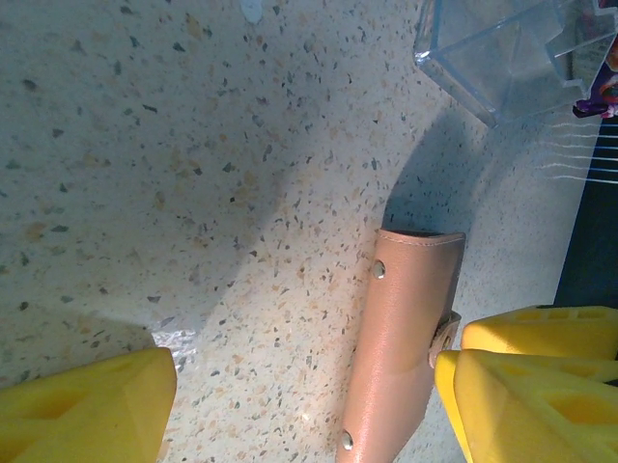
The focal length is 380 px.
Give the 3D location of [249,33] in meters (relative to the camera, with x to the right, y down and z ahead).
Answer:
(-0.015, -0.050, 0.095)

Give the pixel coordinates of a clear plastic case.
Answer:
(512, 49)

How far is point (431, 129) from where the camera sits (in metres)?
0.174

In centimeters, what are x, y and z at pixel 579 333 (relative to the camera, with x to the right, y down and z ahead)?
(10.6, 4.0, 14.6)

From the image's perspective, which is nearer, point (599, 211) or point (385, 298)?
point (385, 298)

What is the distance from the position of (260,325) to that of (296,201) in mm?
41

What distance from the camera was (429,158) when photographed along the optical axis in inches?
7.06

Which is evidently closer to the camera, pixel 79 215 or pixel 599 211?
pixel 79 215

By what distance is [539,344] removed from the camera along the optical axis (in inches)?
6.09

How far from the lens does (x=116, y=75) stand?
0.074 meters

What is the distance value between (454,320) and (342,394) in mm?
69

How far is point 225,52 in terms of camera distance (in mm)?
91

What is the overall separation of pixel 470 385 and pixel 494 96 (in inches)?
6.85

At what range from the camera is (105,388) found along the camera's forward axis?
0.070 metres

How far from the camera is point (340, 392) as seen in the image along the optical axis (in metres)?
0.164

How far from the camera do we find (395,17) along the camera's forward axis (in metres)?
0.137

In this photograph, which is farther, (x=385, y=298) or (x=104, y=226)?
(x=385, y=298)

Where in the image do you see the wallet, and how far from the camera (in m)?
(406, 348), 0.152 m

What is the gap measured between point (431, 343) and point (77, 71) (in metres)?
0.165
